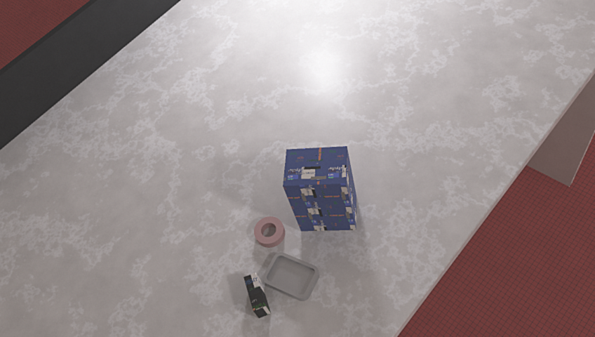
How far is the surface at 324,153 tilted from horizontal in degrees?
0

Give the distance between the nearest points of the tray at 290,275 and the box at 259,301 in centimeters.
0.7

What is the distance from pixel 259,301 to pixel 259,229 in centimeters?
16.2

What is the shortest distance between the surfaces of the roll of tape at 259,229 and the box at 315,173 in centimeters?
3.3

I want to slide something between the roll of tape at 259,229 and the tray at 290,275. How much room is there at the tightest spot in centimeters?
2.4

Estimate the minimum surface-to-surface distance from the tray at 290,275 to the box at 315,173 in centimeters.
6.0

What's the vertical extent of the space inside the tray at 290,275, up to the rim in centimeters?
1.0

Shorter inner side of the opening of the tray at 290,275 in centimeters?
5.6

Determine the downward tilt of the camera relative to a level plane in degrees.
55

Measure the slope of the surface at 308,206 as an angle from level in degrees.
90

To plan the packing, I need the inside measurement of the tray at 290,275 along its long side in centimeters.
8.4

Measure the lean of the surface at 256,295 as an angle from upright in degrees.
90

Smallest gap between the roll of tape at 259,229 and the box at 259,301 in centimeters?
7.1

